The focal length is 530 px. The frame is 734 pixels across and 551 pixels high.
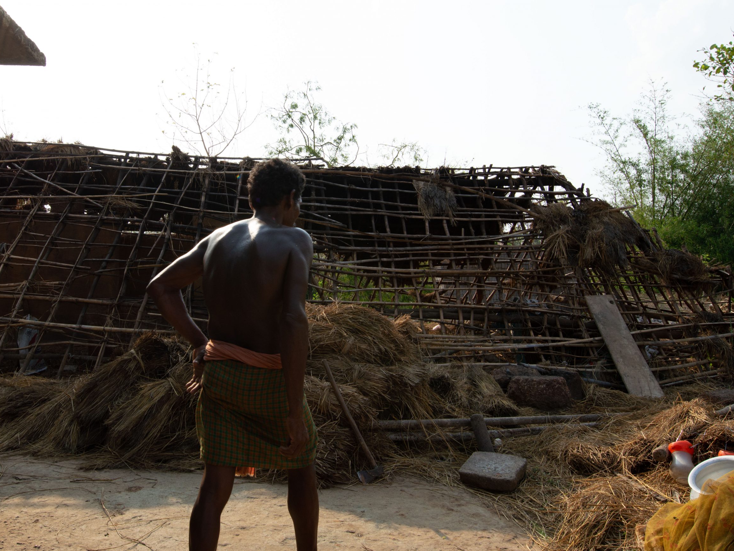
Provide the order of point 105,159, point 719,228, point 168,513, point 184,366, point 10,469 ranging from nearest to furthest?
point 168,513 < point 10,469 < point 184,366 < point 105,159 < point 719,228

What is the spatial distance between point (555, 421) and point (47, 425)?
13.7 feet

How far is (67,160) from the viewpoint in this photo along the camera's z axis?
698 centimetres

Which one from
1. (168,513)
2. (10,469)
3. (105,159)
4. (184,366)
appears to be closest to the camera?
(168,513)

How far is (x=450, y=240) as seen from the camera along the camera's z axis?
7.25 meters

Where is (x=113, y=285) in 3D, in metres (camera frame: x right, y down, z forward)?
(-3.10, 0.12, 6.39)

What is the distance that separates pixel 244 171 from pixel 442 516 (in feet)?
17.2

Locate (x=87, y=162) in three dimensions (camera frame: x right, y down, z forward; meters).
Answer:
(-3.76, -1.52, 7.00)

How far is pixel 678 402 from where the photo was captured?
5036 mm

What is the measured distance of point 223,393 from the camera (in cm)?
187

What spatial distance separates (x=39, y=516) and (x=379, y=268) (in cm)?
469

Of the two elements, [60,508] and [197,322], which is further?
[197,322]

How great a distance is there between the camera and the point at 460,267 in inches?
307

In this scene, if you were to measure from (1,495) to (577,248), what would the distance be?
6.65 meters

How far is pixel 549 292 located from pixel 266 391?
590 cm

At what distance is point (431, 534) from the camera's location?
2.61 meters

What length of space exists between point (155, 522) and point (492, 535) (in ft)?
5.48

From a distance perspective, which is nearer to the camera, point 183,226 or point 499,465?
point 499,465

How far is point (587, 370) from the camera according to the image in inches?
240

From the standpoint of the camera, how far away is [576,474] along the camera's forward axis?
357 centimetres

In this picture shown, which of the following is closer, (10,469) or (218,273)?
(218,273)

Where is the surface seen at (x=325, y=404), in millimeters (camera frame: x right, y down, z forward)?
(-290, 889, 3621)

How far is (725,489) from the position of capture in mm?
1772
